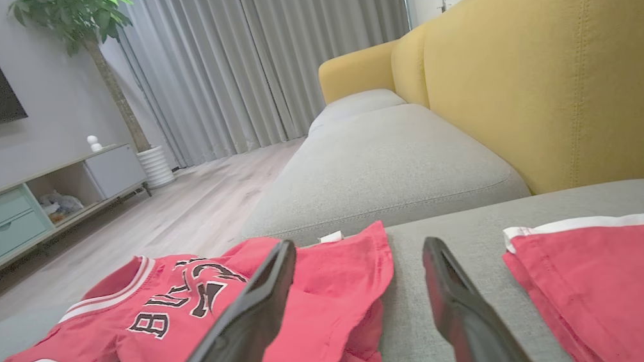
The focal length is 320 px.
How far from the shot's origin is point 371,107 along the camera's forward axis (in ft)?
5.79

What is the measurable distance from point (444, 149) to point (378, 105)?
1143 millimetres

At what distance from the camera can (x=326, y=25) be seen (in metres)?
3.41

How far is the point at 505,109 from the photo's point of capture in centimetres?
61.3

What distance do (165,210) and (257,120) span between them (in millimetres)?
1717

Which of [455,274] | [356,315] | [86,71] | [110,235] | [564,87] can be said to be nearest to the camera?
[455,274]

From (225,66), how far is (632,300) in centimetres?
389.6

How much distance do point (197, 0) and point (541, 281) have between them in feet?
13.17

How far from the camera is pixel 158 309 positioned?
1.066ft

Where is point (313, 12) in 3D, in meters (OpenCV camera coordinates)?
(-0.068, -1.662, 3.387)

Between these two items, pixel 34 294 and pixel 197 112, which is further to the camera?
pixel 197 112

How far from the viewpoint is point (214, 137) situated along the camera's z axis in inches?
152.97

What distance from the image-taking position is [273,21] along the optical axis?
3453 mm

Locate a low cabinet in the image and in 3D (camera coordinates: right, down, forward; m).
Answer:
(21,212), at (-1.749, 0.184, 1.944)

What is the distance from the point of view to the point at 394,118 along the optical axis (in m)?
1.13

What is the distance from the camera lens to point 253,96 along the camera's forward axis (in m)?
3.70

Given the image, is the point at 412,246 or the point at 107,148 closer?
the point at 412,246

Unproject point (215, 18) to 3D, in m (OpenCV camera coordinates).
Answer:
(-1.060, -1.616, 3.508)
